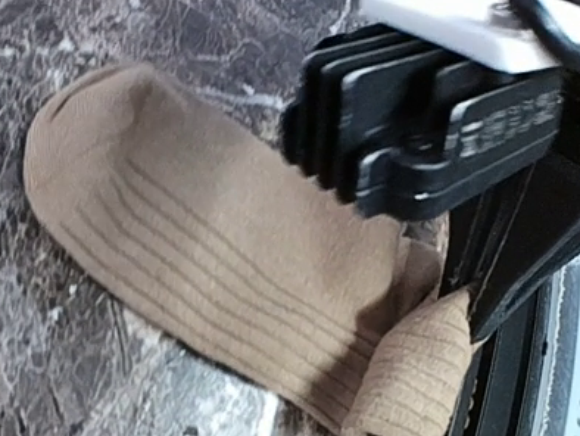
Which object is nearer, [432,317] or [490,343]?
[432,317]

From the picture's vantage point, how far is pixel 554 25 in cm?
6.9

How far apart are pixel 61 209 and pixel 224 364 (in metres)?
0.068

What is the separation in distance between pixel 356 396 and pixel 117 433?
0.243 ft

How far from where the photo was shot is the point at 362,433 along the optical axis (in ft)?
0.472

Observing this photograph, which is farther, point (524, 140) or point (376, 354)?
point (376, 354)

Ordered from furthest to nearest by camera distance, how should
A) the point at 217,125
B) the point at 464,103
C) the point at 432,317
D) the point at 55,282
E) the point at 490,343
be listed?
the point at 490,343 > the point at 217,125 > the point at 432,317 > the point at 55,282 > the point at 464,103

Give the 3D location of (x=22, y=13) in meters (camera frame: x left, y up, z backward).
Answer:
(0.094, 0.075, -0.153)

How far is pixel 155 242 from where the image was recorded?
150 mm

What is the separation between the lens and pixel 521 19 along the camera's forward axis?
0.231 feet

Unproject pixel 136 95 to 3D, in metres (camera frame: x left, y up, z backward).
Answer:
(0.051, 0.042, -0.162)

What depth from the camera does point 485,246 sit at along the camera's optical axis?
15.2 cm

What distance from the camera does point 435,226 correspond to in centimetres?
22.1

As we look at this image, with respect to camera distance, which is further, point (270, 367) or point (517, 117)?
point (270, 367)

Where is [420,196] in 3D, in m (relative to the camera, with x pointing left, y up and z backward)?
(-0.020, 0.003, -0.075)

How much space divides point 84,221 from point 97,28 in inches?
2.97

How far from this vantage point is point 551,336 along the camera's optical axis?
24.0cm

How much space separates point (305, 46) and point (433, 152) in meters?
0.160

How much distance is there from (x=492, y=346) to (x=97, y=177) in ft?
0.600

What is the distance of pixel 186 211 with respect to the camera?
0.518 feet

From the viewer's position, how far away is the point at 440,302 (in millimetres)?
157

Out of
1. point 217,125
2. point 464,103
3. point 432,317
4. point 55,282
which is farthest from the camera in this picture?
point 217,125

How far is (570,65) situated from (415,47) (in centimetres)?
2.7
